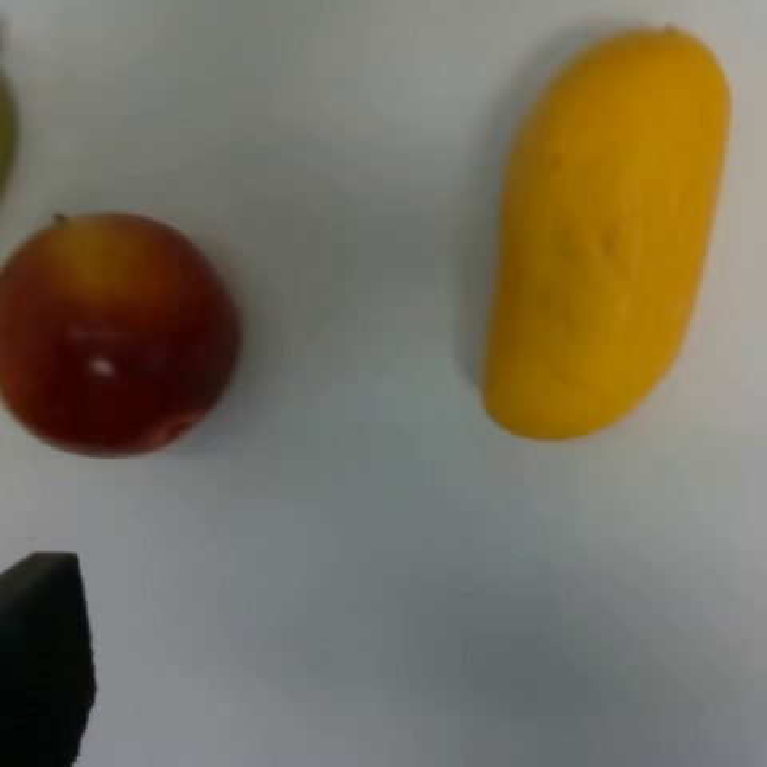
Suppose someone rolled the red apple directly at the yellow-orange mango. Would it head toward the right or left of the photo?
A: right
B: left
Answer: A
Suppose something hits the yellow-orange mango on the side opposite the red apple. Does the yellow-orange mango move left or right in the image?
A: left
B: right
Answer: A
